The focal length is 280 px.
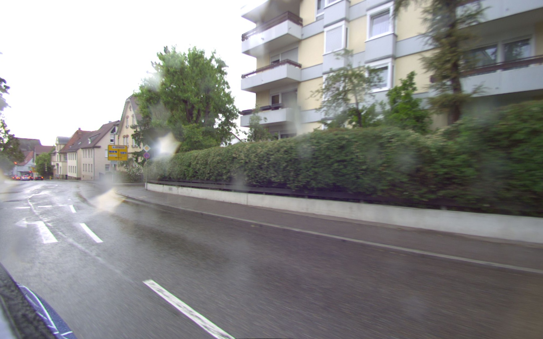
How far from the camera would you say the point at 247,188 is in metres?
11.6

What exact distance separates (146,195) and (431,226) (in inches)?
669

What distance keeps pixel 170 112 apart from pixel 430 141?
61.9ft

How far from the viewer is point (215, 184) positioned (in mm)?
13120

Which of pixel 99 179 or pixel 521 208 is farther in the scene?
pixel 99 179

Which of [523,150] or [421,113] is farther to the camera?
[421,113]

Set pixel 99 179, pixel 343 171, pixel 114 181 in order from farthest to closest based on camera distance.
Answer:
pixel 99 179 > pixel 114 181 > pixel 343 171

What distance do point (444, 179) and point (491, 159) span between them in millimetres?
914

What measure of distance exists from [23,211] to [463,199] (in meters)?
15.8

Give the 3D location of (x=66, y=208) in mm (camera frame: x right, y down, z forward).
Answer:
(-9094, 1778, 12769)

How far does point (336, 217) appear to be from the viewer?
8.26 m

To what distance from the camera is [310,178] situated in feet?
28.2

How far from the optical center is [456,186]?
20.4 feet

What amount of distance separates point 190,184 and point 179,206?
301 cm

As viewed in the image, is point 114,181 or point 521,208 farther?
point 114,181

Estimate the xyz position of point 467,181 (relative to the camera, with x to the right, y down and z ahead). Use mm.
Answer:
(4303, 275, 6068)

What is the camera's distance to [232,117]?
76.4 ft

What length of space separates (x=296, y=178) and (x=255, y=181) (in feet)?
6.96

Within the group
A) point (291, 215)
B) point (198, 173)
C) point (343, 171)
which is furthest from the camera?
point (198, 173)

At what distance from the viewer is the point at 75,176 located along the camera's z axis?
6782cm

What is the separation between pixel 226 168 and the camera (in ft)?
39.2

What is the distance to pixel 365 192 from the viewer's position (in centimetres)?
747

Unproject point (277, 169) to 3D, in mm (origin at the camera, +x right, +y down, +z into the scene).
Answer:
(352, 27, 9636)
